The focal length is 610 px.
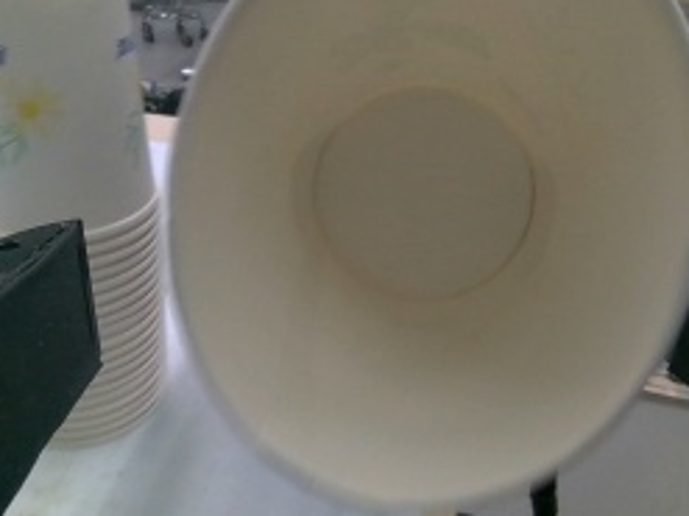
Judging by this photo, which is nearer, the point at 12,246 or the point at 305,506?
the point at 12,246

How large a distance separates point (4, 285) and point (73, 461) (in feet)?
0.664

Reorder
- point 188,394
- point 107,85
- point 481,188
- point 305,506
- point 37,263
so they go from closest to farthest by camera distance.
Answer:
1. point 37,263
2. point 481,188
3. point 107,85
4. point 305,506
5. point 188,394

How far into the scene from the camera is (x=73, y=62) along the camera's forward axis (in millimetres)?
183

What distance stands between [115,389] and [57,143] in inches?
4.18

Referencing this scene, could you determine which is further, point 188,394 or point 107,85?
point 188,394

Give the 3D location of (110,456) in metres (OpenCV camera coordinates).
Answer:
(-0.097, 0.082, 0.249)

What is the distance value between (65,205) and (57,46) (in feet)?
0.169

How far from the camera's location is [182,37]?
10.307 ft

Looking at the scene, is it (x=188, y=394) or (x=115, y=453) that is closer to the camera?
(x=115, y=453)

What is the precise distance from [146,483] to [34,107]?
0.493 feet

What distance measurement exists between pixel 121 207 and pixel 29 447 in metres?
0.150

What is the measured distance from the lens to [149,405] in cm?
26.9

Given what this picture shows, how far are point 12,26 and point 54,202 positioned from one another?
0.056 meters

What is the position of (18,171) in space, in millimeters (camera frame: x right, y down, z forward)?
(-106, -28, 191)

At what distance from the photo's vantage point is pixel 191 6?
348.5 cm

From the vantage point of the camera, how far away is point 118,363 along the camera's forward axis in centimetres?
24.1

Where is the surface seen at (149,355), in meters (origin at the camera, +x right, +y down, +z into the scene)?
(-0.083, 0.041, 0.255)

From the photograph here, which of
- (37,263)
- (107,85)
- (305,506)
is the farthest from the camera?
(305,506)

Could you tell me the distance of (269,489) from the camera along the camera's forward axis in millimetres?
251

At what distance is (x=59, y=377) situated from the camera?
0.082 m

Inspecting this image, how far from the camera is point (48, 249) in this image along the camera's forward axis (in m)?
0.079

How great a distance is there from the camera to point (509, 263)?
140 millimetres
